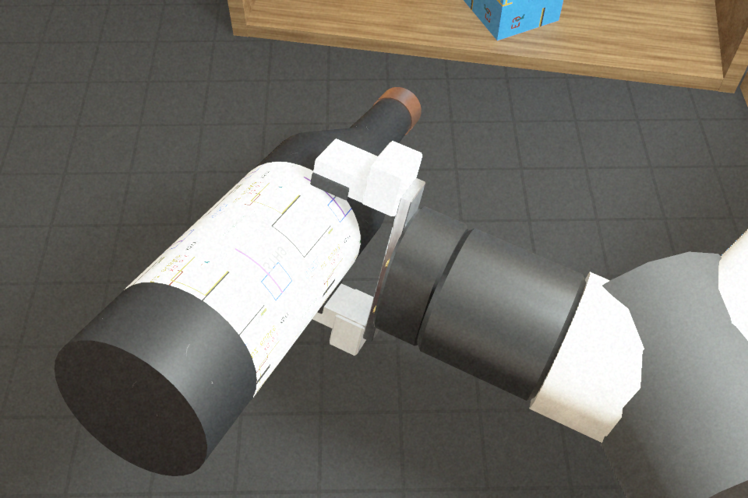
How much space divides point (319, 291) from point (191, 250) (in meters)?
0.07

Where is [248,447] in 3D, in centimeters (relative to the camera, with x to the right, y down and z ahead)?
(-8.2, 13.0, 54.0)

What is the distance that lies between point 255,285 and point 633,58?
0.50 m

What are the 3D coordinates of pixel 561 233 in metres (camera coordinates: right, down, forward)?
(0.145, -0.012, 0.641)

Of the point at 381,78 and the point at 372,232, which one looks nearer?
the point at 372,232

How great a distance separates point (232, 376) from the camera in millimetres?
345

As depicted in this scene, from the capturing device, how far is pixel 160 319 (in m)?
0.34

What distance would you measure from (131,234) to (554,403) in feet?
1.23

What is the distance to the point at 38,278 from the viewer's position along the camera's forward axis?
615 millimetres

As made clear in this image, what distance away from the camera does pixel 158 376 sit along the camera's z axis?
0.32 m

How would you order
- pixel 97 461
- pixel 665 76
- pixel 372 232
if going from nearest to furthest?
pixel 372 232, pixel 97 461, pixel 665 76

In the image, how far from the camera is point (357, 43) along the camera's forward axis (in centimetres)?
75.6

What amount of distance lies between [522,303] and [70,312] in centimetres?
35.5

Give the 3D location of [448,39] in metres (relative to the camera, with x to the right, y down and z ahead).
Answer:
(0.068, -0.191, 0.749)

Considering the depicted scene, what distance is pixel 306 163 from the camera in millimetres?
434

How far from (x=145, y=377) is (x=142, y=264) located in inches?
12.27

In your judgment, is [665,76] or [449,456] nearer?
[449,456]

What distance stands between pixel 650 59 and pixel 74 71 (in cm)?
51.6

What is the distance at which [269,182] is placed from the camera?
41.8 centimetres

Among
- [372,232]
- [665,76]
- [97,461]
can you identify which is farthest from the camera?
[665,76]

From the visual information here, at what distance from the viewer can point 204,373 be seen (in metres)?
0.33

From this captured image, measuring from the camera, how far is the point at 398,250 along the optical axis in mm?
410
